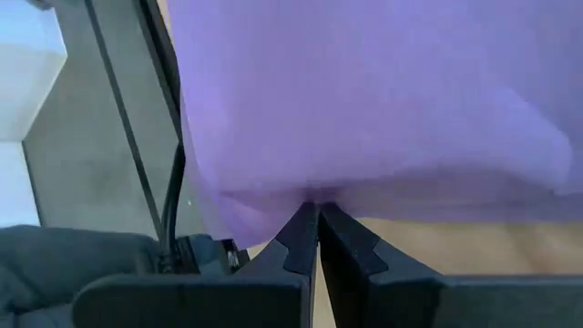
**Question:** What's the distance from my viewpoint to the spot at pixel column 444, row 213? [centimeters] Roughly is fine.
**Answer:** I'd estimate 9 centimetres.

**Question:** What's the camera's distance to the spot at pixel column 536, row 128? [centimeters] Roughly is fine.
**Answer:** Looks like 8 centimetres.

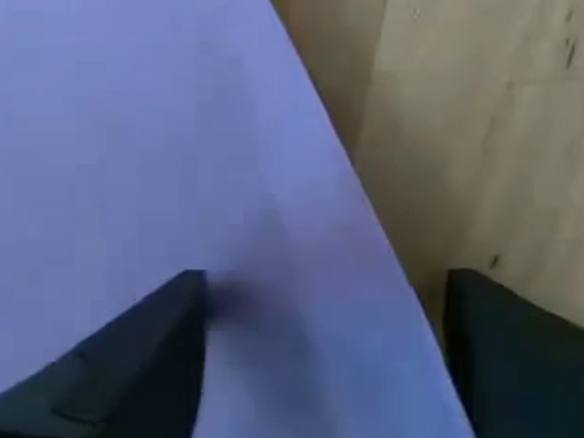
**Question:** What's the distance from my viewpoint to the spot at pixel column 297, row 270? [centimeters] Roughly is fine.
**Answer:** I'd estimate 10 centimetres.

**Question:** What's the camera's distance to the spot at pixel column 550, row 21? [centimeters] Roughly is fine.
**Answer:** Looks like 10 centimetres.

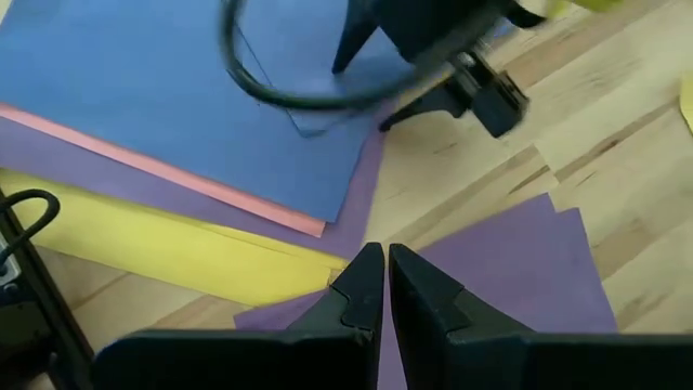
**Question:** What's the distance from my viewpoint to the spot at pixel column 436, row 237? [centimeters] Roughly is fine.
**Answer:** I'd estimate 30 centimetres.

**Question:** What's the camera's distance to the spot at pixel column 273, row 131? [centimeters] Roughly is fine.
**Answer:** Looks like 29 centimetres.

